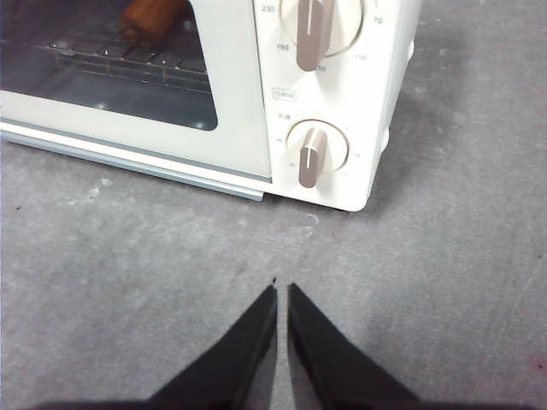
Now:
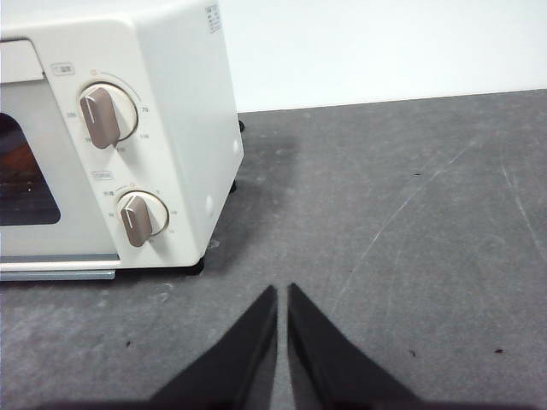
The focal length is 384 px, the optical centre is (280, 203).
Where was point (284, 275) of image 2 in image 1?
[451, 240]
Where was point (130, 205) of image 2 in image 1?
[313, 142]
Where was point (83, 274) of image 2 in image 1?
[228, 188]
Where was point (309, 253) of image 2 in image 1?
[485, 216]
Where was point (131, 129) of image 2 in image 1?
[345, 44]
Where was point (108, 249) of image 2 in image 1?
[261, 170]
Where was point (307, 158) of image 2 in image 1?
[482, 70]
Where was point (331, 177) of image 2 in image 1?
[515, 106]
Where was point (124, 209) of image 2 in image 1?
[306, 147]
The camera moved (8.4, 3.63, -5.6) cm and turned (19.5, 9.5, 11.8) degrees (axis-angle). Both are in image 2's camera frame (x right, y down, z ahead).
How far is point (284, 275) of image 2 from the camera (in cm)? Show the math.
Same point in image 1: (451, 240)
Lens distortion: small
Without the rotation = (451, 240) rotated by (-19.5, -9.5, -11.8) degrees = (407, 343)
Shift in x = 407 - 284 = 123 px
Pixels from centre = 407 - 280 = 127 px
Depth = (focal length * move right - pixels from centre * move ahead) / shift = (384 * 8.4 - 127 * (-5.6)) / 123 = (3225.6 - (-711.2)) / 123 = 3936.8 / 123 = 32.0 cm
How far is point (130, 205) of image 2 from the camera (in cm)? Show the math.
Same point in image 1: (313, 142)
Lens distortion: small
Without the rotation = (313, 142) rotated by (-19.5, -9.5, -11.8) degrees = (249, 275)
Shift in x = 249 - 130 = 119 px
Pixels from centre = 249 - 280 = -31 px
Depth = (focal length * move right - pixels from centre * move ahead) / shift = (384 * 8.4 - (-31) * (-5.6)) / 119 = (3225.6 - 173.6) / 119 = 3052 / 119 = 25.6 cm
